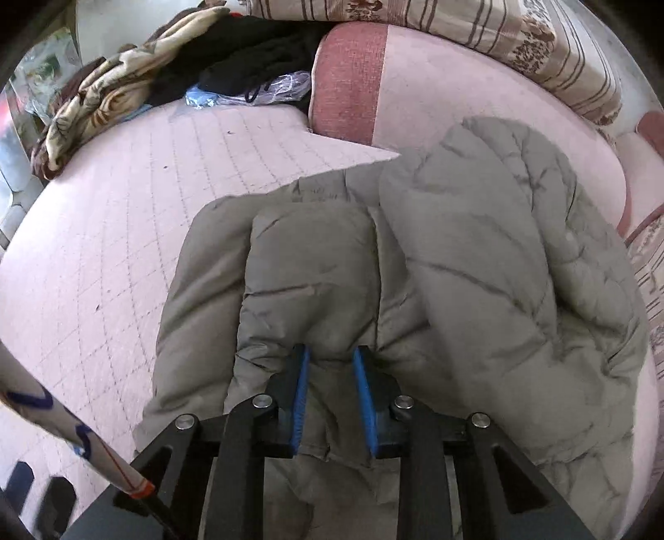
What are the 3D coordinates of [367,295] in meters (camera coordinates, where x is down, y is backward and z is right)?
(0.004, -0.118, 0.018)

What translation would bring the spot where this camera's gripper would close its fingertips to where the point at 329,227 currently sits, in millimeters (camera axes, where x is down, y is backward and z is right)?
(-68, -5, -1)

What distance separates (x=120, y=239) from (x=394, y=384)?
0.270m

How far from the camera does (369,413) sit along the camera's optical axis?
0.076m

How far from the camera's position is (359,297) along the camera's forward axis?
11.7 centimetres

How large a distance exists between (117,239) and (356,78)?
0.366 meters

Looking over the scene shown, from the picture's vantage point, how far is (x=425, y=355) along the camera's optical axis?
0.344 ft

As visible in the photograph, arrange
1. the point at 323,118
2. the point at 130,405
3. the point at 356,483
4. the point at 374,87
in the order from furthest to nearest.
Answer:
the point at 323,118, the point at 374,87, the point at 130,405, the point at 356,483

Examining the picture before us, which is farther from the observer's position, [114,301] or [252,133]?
[252,133]

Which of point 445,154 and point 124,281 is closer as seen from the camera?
point 445,154

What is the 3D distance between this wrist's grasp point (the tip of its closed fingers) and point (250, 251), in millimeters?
69

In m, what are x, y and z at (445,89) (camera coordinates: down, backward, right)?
(-0.279, -0.253, 0.167)

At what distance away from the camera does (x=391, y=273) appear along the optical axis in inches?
4.86

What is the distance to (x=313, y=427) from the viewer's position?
3.69 inches

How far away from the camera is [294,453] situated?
0.065m

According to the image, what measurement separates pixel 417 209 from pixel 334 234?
0.148ft

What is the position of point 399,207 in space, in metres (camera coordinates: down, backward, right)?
(-0.039, -0.119, 0.035)

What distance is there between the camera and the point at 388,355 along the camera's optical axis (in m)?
0.108

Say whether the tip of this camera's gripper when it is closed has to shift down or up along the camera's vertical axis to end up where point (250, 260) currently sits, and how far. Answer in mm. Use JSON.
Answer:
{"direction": "up", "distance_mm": 50}

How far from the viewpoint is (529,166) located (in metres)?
0.106

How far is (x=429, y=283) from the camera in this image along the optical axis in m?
0.102

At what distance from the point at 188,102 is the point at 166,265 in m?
0.351

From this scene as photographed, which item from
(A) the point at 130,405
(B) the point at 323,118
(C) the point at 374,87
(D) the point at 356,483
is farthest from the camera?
(B) the point at 323,118

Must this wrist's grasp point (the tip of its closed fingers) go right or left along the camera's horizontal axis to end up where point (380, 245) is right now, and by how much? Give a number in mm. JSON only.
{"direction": "right", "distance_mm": 26}

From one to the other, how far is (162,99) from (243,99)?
8.07 inches

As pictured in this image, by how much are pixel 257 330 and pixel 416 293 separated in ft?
0.247

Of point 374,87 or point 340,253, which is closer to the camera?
point 340,253
